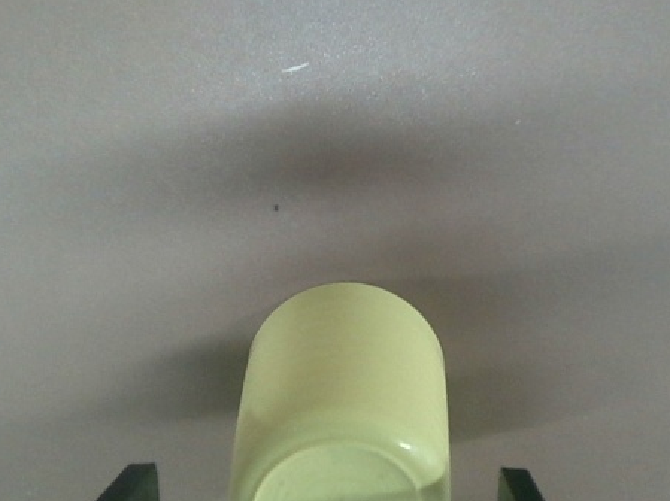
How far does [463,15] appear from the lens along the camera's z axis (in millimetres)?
194

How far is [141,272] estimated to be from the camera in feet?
0.710

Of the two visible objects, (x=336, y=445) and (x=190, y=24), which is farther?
(x=190, y=24)

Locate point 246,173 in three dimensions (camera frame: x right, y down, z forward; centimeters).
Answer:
(-3.1, -2.7, 20.8)

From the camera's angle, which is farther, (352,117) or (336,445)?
(352,117)

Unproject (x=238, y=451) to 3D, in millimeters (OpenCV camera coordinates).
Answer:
(-25, 52, 149)

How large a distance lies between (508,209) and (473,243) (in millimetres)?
17

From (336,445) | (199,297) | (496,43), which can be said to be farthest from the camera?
(199,297)

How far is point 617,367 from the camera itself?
0.218m

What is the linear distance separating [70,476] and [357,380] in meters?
0.152

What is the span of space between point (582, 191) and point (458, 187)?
0.149ft

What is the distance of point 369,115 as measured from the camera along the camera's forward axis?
0.202 meters

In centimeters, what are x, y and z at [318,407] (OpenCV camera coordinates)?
(-0.4, 3.9, 14.1)

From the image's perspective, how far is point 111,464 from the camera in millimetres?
234

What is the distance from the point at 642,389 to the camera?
22.0cm

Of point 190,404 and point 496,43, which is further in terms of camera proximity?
point 190,404

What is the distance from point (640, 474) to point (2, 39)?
0.290 m

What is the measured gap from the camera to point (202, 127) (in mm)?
205

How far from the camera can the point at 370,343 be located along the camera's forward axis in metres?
0.173

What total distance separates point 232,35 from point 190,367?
0.400 ft

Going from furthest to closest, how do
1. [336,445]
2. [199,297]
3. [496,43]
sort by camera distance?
[199,297], [496,43], [336,445]

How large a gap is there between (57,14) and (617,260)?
8.41 inches

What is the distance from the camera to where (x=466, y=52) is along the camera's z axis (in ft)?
0.643
